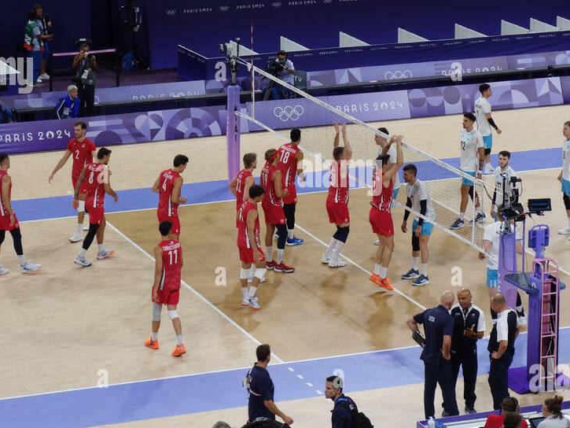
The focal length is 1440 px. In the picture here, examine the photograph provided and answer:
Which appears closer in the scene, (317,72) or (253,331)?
(253,331)

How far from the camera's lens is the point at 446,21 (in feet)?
122

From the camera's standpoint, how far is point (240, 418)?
1785 cm

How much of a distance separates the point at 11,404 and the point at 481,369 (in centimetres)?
620

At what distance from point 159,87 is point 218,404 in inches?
555

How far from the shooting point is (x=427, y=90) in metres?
32.1

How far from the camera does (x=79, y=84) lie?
30.2m

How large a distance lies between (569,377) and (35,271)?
8.78m

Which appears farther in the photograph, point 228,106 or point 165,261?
point 228,106

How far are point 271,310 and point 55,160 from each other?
30.3ft

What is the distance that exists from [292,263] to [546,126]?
32.4ft

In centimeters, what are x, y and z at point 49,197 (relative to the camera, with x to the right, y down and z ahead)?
(-437, -31, 2689)

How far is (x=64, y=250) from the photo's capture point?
942 inches

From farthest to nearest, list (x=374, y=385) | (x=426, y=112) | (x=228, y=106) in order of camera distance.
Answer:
(x=426, y=112)
(x=228, y=106)
(x=374, y=385)

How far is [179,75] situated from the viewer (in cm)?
3471

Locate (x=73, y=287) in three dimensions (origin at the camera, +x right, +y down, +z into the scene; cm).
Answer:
(-325, 113, 2225)

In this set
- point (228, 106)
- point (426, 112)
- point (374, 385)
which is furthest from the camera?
point (426, 112)

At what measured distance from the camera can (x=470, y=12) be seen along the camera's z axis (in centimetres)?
3733

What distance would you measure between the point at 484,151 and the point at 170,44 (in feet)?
40.9

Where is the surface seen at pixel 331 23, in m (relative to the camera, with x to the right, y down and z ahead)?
(1.18, -4.83, 36.47)

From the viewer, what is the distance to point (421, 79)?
32962mm

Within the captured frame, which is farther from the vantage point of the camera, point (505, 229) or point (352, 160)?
point (352, 160)

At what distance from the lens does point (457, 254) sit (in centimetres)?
2382
